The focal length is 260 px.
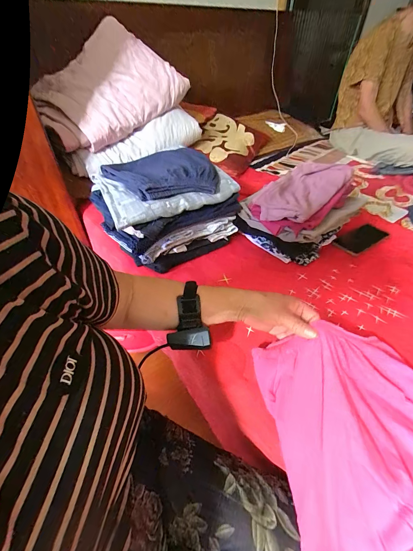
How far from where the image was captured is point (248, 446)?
0.49 meters

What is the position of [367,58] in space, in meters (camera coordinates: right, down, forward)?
(0.711, -0.960, 1.133)

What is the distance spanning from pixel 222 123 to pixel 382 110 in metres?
0.79

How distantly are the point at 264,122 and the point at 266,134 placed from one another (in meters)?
0.09

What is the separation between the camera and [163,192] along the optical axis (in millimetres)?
516

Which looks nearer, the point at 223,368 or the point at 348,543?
the point at 348,543

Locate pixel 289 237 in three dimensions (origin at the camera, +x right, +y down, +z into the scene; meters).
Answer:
(0.196, -0.089, 0.605)

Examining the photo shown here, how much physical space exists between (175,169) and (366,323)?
0.51 metres

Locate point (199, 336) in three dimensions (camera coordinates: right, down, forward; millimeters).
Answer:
(-11, 96, 402)

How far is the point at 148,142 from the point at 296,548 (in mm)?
1019

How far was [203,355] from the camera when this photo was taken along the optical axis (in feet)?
1.52

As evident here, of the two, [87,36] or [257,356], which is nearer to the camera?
[257,356]

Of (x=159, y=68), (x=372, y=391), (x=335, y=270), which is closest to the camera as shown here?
(x=372, y=391)

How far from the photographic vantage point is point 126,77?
0.82 meters

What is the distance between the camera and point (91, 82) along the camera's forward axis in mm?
776

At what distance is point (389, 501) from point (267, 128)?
1.48m

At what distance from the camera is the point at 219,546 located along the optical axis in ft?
0.98

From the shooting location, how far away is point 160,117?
2.970ft

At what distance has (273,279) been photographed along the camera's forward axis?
62.0cm

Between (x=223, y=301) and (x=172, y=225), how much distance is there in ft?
0.77

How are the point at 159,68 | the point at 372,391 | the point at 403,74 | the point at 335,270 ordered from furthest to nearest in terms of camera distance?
the point at 403,74, the point at 159,68, the point at 335,270, the point at 372,391

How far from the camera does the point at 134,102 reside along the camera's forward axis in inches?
32.53

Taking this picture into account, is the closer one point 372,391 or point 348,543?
point 348,543
